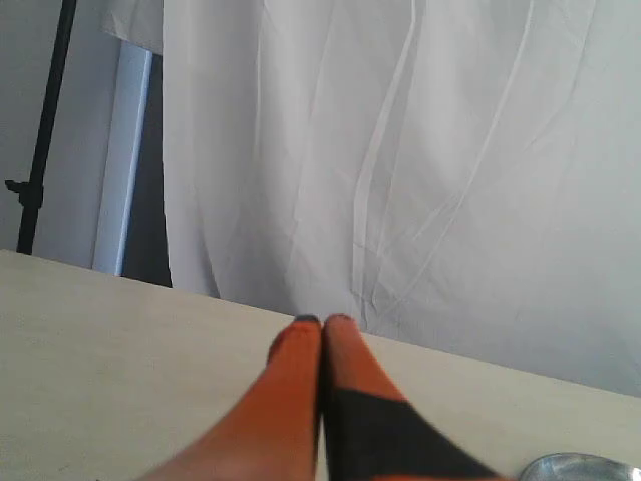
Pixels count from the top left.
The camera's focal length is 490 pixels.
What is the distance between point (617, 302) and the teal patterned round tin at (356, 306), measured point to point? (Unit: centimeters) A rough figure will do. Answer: Not in view.
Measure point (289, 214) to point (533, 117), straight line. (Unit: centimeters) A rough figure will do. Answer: 39 centimeters.
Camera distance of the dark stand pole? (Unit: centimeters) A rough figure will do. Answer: 77 centimeters.
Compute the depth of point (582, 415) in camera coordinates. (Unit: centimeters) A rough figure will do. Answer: 63 centimeters.
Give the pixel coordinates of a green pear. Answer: Not in the image.
